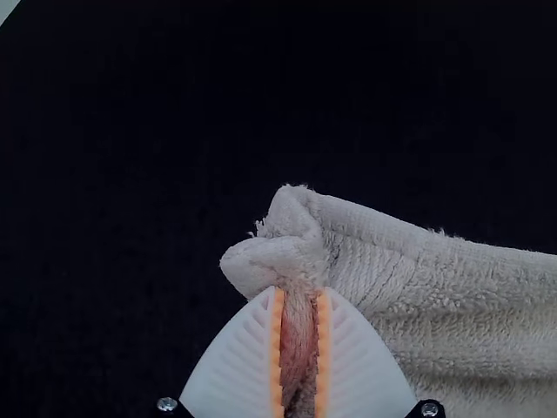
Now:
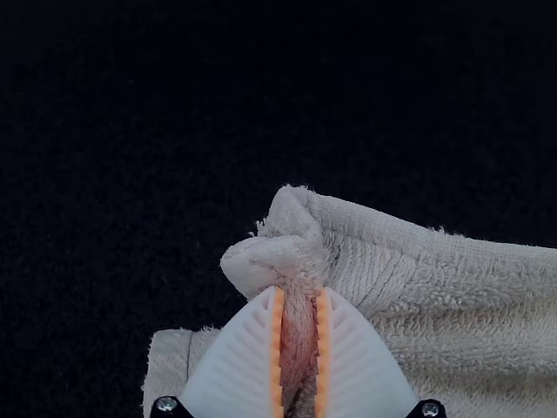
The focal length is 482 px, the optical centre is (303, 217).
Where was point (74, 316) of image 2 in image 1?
[104, 398]
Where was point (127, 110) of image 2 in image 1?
[144, 203]
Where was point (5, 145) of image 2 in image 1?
[26, 224]
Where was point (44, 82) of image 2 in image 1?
[61, 159]
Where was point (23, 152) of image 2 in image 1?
[44, 234]
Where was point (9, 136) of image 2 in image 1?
[29, 214]
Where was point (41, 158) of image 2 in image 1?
[63, 243]
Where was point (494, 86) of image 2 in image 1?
[489, 185]
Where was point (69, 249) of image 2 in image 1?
[96, 337]
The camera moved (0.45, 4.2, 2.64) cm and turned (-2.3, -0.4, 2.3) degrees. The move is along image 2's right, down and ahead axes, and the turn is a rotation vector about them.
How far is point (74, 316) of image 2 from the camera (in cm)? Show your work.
Match in image 1: (104, 398)
Lens distortion: too large to triangulate
Estimated depth ≈ 17.7 cm
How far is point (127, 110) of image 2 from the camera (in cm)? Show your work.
Match in image 1: (144, 203)
Lens distortion: too large to triangulate
Estimated depth ≈ 23.4 cm
